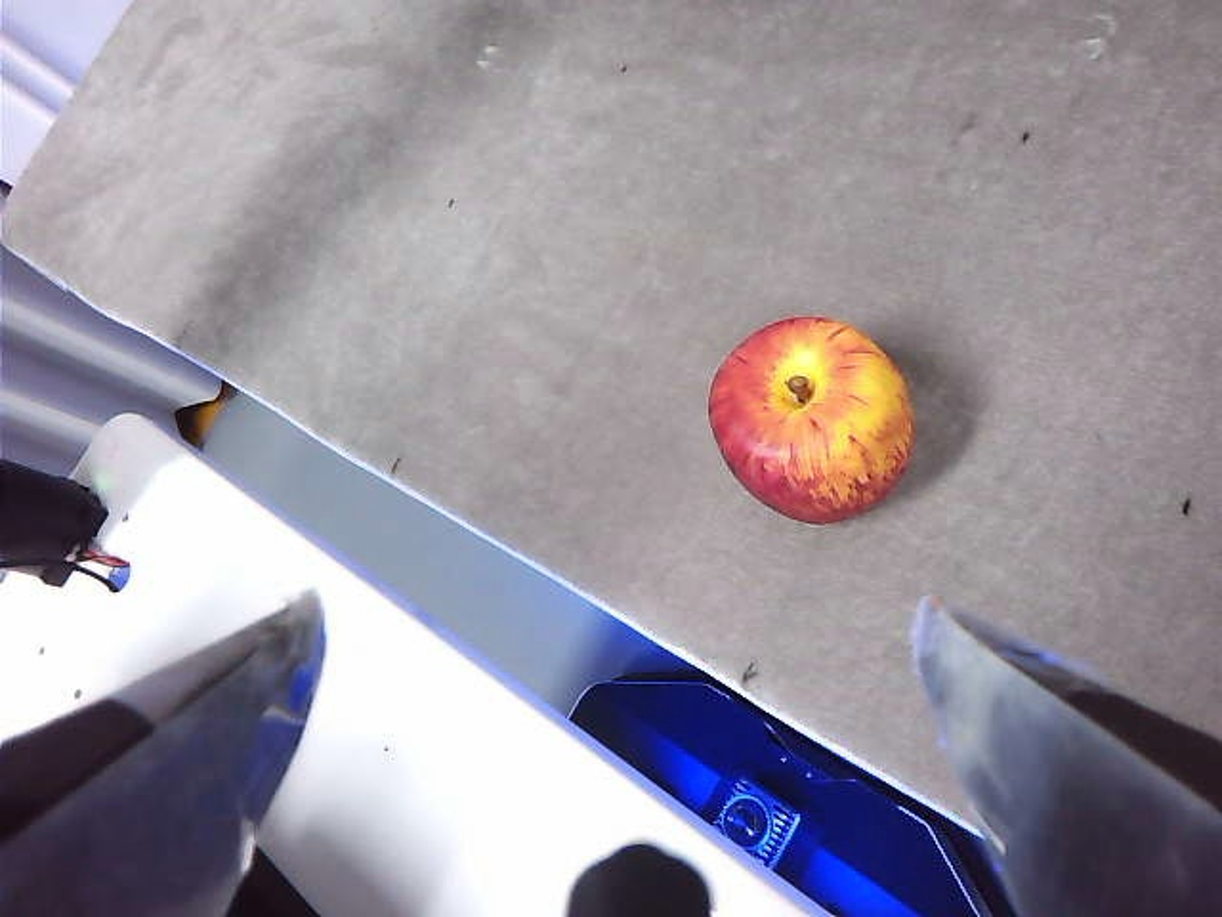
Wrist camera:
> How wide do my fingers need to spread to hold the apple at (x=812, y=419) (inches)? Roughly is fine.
3in
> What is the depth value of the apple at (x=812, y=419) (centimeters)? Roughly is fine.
29cm
